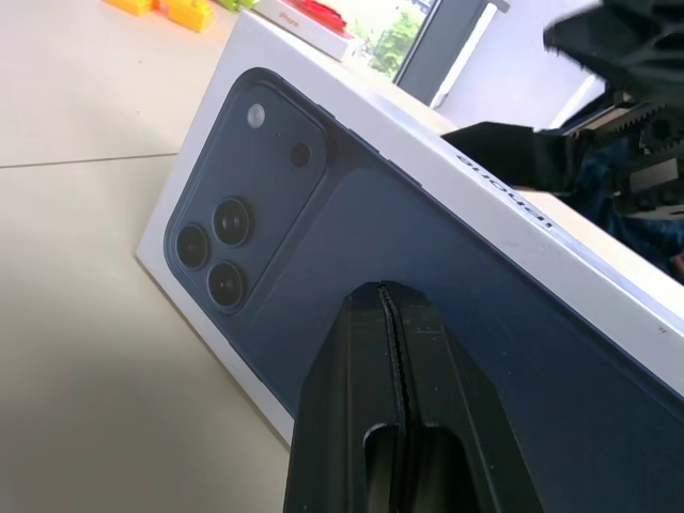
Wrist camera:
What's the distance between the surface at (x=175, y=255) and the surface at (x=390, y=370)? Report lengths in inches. 3.8
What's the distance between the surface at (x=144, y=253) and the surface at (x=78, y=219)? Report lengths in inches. 1.4
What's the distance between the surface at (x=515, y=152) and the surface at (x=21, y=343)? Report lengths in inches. 7.0
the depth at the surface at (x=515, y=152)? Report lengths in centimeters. 16.3
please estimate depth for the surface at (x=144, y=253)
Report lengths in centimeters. 14.9
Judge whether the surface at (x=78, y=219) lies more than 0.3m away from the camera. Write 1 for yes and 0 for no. 0
